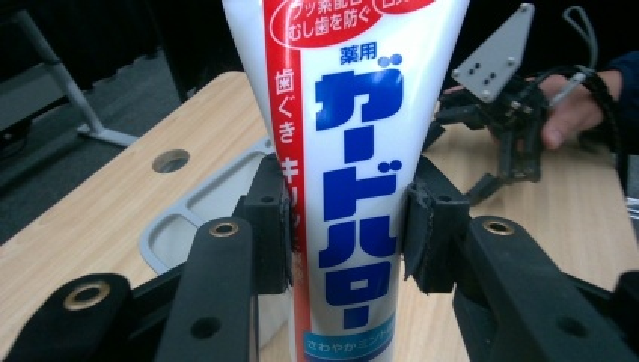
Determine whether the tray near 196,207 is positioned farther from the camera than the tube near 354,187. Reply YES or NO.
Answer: YES
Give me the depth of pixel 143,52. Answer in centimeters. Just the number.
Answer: 208.3
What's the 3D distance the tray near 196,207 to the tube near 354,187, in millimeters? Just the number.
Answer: 300
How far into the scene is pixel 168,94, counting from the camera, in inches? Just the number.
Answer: 69.6
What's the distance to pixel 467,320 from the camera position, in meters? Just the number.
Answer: 0.073
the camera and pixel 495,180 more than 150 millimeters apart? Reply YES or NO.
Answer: YES
